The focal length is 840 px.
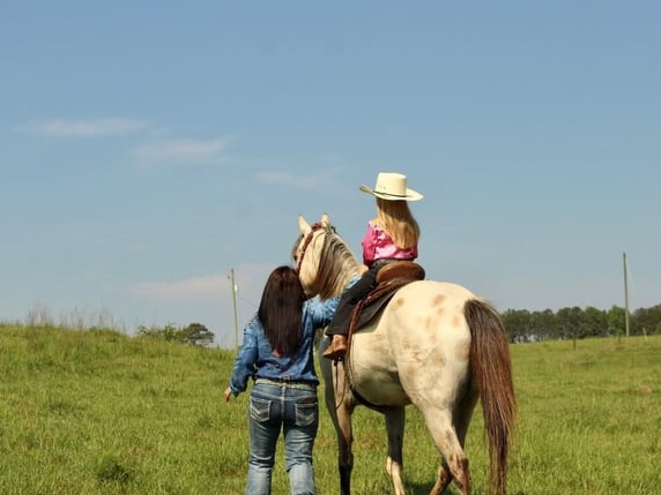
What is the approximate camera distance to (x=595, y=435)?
42.3 feet

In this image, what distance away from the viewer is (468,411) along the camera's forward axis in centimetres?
697

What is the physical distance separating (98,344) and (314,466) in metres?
12.2

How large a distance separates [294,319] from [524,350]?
152ft

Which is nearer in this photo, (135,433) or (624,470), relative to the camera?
(624,470)

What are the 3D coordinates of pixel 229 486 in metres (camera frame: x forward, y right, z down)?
(9.56, -1.14, 2.71)

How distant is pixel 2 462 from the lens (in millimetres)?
10673

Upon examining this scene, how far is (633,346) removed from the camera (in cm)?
4250

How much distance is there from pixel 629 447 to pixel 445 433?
6503 millimetres

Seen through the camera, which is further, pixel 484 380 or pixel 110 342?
pixel 110 342

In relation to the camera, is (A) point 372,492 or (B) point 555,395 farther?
(B) point 555,395

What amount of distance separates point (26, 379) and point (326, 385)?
12153mm

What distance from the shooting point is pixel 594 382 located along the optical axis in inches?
940

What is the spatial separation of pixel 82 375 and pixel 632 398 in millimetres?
12396

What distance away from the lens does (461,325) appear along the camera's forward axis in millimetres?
6525

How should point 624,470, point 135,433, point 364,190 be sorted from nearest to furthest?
point 364,190 < point 624,470 < point 135,433

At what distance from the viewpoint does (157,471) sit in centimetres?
1001

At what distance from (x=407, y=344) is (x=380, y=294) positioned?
2.02ft

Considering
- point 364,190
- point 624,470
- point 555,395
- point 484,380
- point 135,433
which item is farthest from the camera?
point 555,395

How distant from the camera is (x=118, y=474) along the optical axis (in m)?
9.68

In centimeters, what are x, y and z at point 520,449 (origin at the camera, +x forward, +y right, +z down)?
(1114, 255, 271)

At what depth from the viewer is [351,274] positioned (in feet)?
27.4

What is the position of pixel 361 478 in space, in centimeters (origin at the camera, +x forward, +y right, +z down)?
(973, 36, 269)
